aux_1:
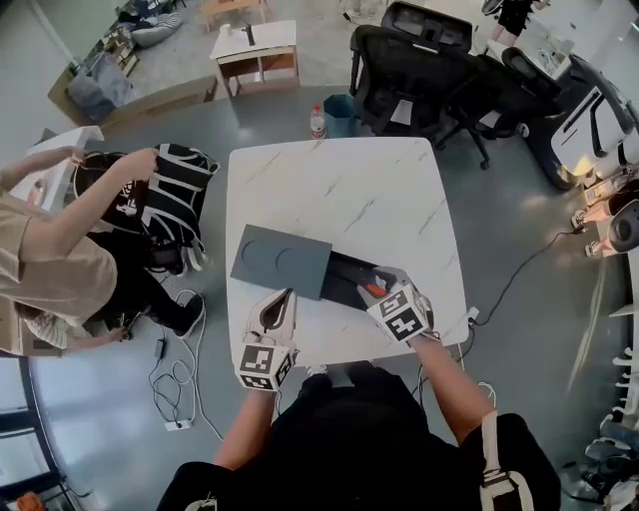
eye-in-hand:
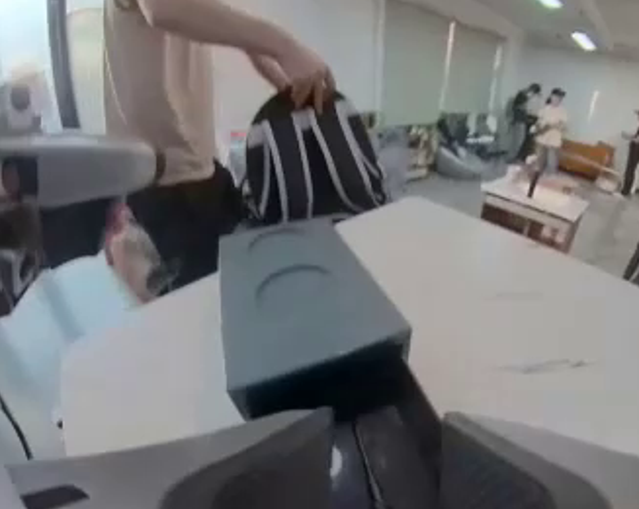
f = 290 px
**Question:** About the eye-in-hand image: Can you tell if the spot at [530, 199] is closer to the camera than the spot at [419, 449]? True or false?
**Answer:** false

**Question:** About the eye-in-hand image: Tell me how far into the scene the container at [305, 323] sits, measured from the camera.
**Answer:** 0.269 m

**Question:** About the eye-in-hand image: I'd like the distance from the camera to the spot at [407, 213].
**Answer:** 0.604 m

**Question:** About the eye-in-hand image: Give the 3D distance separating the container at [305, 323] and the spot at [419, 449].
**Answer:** 0.159 m

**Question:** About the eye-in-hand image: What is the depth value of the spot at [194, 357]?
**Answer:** 0.351 m

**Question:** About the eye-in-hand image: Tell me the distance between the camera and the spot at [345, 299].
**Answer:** 0.289 m

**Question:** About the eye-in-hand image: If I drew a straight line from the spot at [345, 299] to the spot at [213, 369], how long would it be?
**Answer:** 0.180 m

